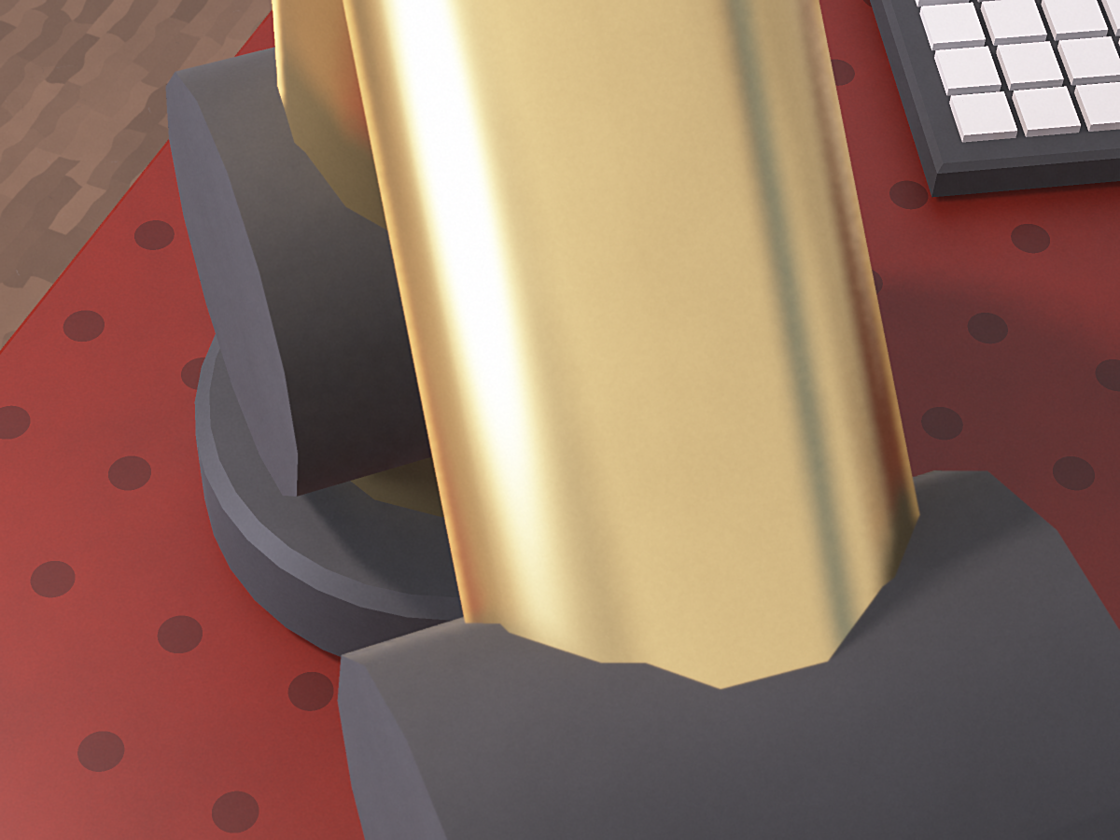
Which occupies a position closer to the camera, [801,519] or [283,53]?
[801,519]

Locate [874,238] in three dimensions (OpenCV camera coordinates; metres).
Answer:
(0.090, -0.052, 0.711)

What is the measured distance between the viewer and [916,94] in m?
0.73

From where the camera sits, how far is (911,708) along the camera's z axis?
0.37 m

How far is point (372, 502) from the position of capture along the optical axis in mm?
606

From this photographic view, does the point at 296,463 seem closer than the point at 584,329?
No

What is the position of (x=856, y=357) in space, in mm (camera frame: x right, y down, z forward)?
(47, -10, 388)

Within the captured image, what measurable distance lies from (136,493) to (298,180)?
155mm

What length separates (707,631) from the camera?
372mm

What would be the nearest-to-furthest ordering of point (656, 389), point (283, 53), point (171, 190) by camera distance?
point (656, 389) < point (283, 53) < point (171, 190)

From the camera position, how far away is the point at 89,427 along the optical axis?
66.1 cm

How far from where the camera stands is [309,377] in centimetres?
52.4

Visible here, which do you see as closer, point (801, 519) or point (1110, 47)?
point (801, 519)

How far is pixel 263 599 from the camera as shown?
61.9 centimetres

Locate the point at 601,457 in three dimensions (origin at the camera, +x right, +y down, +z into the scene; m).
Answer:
(0.006, 0.006, 0.374)

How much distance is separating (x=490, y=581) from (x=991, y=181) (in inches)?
14.42

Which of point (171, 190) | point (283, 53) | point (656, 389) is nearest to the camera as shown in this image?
point (656, 389)

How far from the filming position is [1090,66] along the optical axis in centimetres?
73.2

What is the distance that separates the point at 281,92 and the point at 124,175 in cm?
102.5

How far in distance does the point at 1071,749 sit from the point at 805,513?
54mm

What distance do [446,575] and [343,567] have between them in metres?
0.03

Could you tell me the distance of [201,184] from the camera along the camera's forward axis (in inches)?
22.13

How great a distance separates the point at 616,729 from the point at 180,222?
1.224 feet
